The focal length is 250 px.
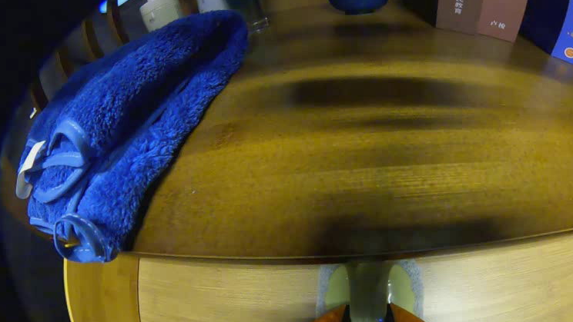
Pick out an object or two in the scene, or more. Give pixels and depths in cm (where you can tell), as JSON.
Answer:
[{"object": "drawer", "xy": [487, 307], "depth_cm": 5.0}, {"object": "counter", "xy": [409, 177], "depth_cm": 7.4}, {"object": "fluffy blue towel", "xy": [132, 122]}, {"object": "small cream bottle", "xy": [160, 2]}]

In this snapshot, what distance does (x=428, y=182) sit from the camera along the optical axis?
2.77 inches

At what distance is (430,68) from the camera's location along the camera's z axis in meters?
0.112

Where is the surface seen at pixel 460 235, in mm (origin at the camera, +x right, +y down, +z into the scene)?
(49, 23, 56)

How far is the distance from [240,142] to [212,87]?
5.9cm

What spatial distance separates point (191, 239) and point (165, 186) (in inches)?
1.50

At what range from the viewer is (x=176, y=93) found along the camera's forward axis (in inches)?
4.80

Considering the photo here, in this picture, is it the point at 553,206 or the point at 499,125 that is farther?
the point at 499,125

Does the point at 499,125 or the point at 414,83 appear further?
the point at 414,83

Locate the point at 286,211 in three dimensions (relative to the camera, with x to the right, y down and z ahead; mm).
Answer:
(0, 18, 80)

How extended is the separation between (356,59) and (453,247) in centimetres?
12.4

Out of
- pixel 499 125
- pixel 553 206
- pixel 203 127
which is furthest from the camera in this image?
pixel 203 127

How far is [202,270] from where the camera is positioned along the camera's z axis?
0.091m

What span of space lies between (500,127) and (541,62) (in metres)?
0.127

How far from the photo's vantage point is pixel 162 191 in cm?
10.8

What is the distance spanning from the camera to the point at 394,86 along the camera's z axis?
107 millimetres

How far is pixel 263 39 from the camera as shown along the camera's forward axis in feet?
0.652

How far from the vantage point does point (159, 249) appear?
0.288 ft
